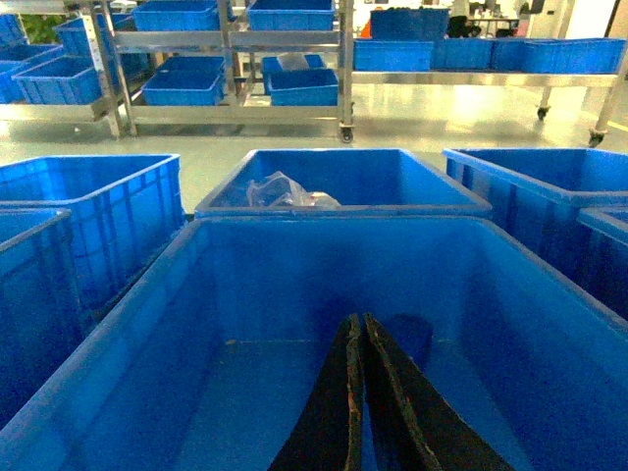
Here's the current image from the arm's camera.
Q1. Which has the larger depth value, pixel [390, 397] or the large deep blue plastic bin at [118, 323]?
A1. large deep blue plastic bin at [118, 323]

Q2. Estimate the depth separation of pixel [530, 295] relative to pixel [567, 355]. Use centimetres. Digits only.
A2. 4.9

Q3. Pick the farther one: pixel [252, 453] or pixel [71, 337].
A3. pixel [71, 337]

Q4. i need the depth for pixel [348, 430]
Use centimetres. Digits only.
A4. 6.5

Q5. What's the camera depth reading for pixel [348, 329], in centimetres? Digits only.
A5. 9.2

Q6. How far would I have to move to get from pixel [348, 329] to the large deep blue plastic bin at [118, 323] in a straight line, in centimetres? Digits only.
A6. 20.0

